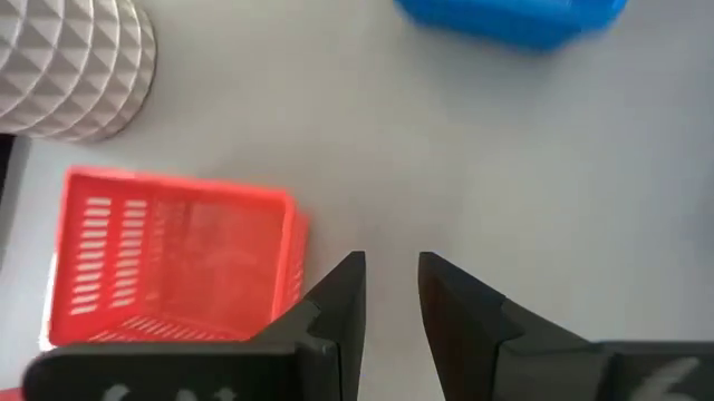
the spot at (444, 105) depth (from camera) ... 228 millimetres
deeper of the spot at (98, 159) and the spot at (404, 252) ... The spot at (98, 159)
the spot at (175, 243) farther than the spot at (479, 340) by ... 207 millimetres
line length the spot at (175, 243) to the spot at (444, 105) ... 218 millimetres
the spot at (481, 355) distance from viewpoint ... 63 millimetres
viewer distance to the spot at (102, 207) ... 229 millimetres
range the spot at (479, 340) to the spot at (98, 159) ... 338 millimetres
